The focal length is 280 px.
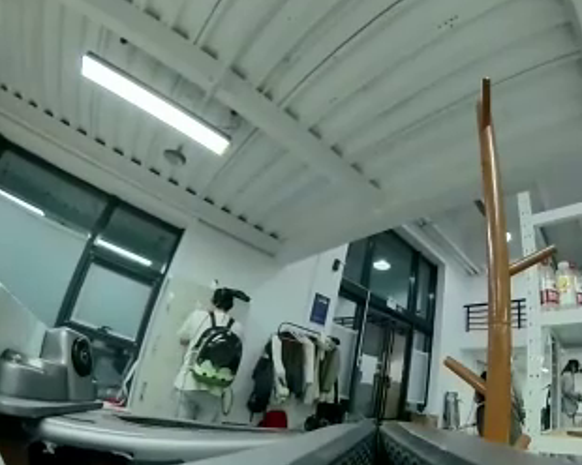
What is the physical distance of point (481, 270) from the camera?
6.336 m

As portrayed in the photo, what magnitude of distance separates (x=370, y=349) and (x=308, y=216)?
116.07 inches

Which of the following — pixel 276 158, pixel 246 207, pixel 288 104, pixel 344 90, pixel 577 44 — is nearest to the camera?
pixel 577 44

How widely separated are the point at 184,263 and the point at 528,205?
3337mm

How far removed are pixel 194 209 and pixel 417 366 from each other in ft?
16.821

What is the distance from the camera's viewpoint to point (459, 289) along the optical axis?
6.447m

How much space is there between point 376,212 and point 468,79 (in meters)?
1.355

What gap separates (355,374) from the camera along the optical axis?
4.395 m

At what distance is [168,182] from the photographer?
347.9 centimetres

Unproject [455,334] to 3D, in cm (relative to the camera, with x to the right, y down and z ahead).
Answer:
(403.6, 253.7, 595.4)

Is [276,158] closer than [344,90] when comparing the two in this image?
No

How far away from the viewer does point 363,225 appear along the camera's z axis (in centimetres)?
269.8

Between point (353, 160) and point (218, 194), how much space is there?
1705mm

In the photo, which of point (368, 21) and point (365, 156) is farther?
point (365, 156)

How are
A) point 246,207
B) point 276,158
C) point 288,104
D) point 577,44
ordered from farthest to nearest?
point 246,207 → point 276,158 → point 288,104 → point 577,44

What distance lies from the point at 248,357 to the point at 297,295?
1073 mm

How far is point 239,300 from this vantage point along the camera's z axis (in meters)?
3.197

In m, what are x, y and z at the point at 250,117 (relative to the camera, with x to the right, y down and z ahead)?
(-0.311, -0.833, 2.097)

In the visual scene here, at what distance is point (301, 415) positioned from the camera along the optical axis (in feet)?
10.809

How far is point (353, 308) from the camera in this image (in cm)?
472.5

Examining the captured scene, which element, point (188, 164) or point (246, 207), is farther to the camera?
point (246, 207)

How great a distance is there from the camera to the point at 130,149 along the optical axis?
3156 mm

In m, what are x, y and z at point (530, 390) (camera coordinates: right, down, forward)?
(0.710, 0.479, 0.573)
